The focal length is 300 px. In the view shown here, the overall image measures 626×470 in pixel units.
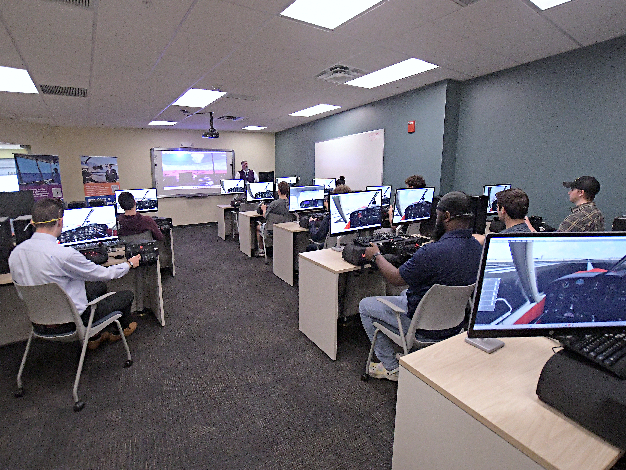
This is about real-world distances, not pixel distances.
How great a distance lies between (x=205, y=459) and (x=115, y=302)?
1446mm

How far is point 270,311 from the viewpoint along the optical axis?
133 inches

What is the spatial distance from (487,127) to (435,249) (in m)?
3.80

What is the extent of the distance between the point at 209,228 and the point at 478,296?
333 inches

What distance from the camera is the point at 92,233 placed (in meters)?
2.97

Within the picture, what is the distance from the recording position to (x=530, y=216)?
3954 mm

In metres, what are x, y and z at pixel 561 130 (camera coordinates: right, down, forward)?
(3.06, -1.28, 3.69)

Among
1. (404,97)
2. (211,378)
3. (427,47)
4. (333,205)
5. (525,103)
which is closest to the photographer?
(211,378)

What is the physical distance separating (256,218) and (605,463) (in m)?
5.18

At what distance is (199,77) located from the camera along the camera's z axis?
4155 mm

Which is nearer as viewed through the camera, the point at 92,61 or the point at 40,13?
the point at 40,13

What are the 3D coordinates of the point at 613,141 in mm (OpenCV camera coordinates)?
(3311, -1028, 3295)

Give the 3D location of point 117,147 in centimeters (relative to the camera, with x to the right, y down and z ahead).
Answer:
(-513, -230, 812)

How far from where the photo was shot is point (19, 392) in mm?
2100

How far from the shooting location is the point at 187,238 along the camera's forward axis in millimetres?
7257

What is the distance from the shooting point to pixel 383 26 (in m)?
2.80

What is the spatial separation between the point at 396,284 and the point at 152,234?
301cm

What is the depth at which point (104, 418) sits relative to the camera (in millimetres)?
1931

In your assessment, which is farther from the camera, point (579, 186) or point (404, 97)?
point (404, 97)

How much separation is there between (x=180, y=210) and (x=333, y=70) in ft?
21.4

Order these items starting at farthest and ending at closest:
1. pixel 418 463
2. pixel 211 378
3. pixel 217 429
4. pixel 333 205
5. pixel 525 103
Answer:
pixel 525 103
pixel 333 205
pixel 211 378
pixel 217 429
pixel 418 463

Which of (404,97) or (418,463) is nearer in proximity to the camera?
(418,463)

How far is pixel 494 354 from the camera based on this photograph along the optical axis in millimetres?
1223
